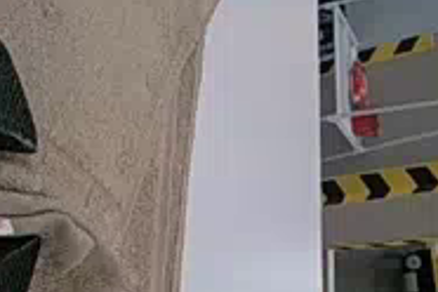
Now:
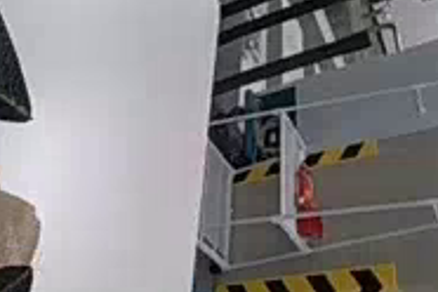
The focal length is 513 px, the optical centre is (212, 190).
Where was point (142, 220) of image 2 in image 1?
[285, 102]
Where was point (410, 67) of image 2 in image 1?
out of view
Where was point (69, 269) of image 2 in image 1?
[241, 149]
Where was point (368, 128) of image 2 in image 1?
[425, 19]
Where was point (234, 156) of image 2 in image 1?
hidden
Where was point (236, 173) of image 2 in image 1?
hidden
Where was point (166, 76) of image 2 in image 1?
out of view
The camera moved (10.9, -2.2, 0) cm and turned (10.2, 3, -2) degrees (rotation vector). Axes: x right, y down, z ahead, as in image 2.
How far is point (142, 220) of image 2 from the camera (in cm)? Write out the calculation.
In image 1: (285, 102)
Lens distortion: small
Without the rotation = (285, 102) rotated by (-10.2, -3, 2) degrees = (258, 197)
Disparity in x = 258 - 142 = 116 px
Pixels from centre = 258 - 212 = 46 px
Depth = (focal length · move right - pixels from centre · move ahead) / disparity = (513 · 10.9 - 46 · 0) / 116 = (5591.7 - 0) / 116 = 5591.7 / 116 = 48.2 cm
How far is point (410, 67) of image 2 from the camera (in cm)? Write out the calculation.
In image 1: out of view, so can't triangulate
Depth by eye ≈ 251.0 cm
